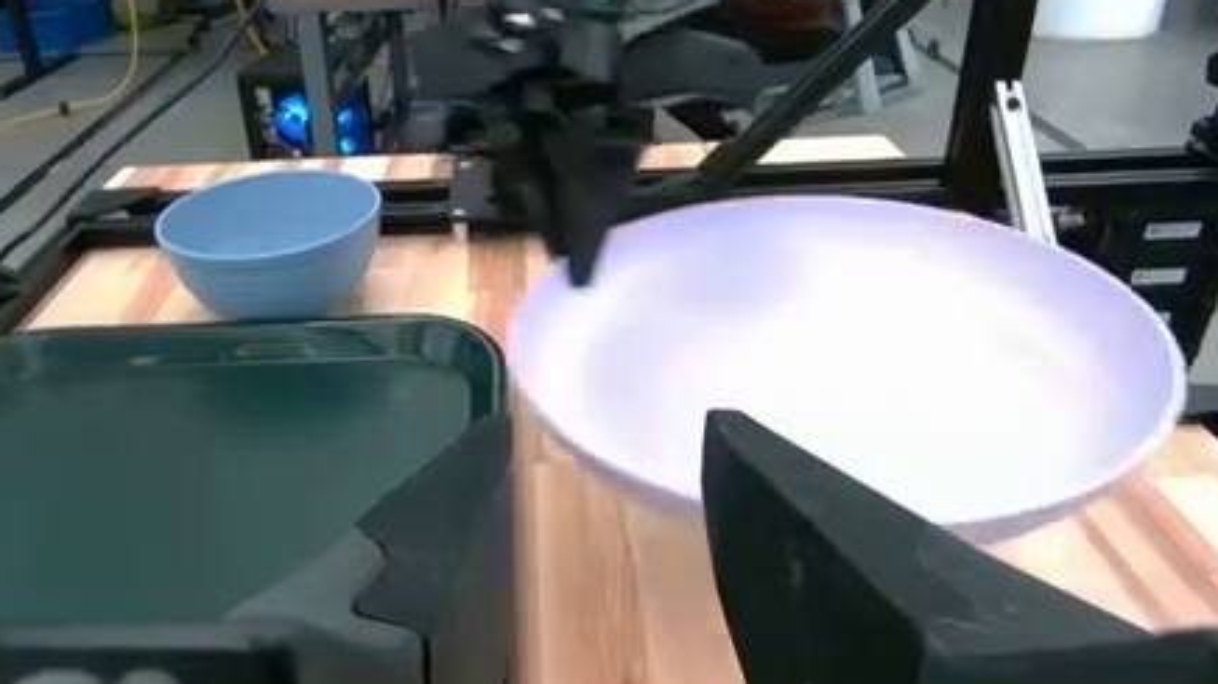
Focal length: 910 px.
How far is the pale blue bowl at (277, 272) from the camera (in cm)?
60.5
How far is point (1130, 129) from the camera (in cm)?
330.8
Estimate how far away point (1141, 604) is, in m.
0.38
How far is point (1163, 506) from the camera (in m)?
0.43
